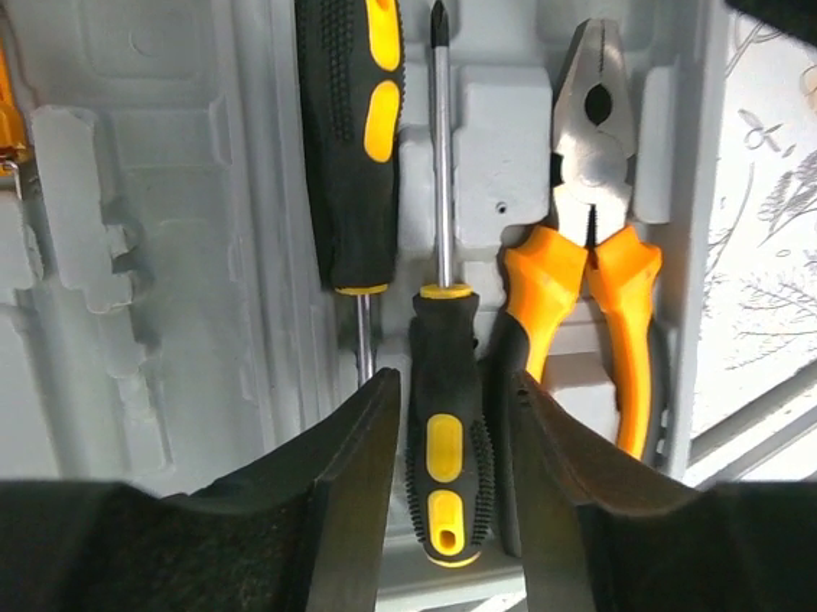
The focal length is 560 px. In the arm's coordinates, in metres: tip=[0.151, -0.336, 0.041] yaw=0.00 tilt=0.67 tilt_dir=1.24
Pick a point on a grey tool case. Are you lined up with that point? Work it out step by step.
Grey tool case: pixel (130, 132)
Going straight down, the gripper lands at: (445, 371)
Offset right in the picture ≈ -0.078 m
Offset up in the picture ≈ 0.065 m
Picture right, in the arm's axes = (cos(yaw), sin(yaw)) = (cos(0.00), sin(0.00)) = (1.000, 0.000)
Picture up, in the arm's axes = (-sin(yaw), cos(yaw)) = (0.000, 1.000)
Move = offset right × picture right + offset up × picture up = -0.078 × (1.000, 0.000) + 0.065 × (0.000, 1.000) = (-0.078, 0.065) m
New position = tip + move = (0.151, -0.336) + (-0.078, 0.065) = (0.073, -0.271) m
Distance to move = √((-0.078)² + 0.065²) = 0.102 m
Lined up (within 0.02 m)? 0.102 ≥ 0.02, so no
